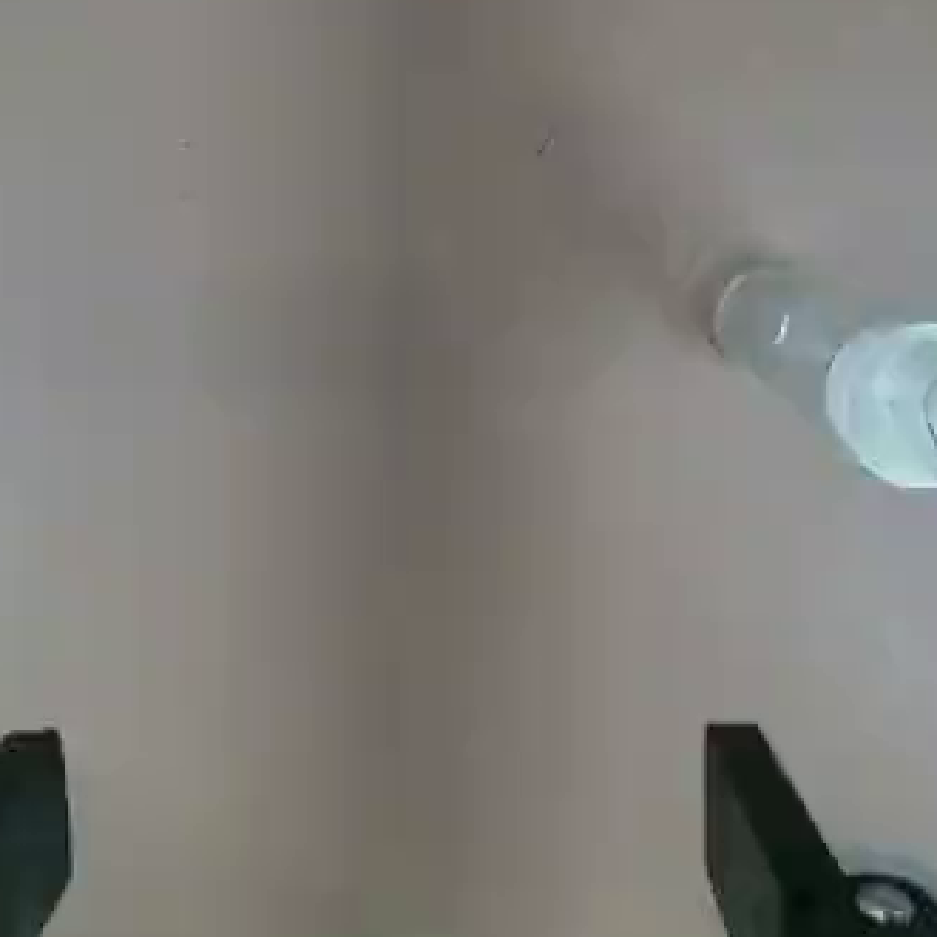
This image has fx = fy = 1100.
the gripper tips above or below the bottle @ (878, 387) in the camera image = below
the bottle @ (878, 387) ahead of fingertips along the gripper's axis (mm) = 236
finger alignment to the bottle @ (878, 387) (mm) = right by 157 and up by 14
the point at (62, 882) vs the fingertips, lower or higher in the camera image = lower
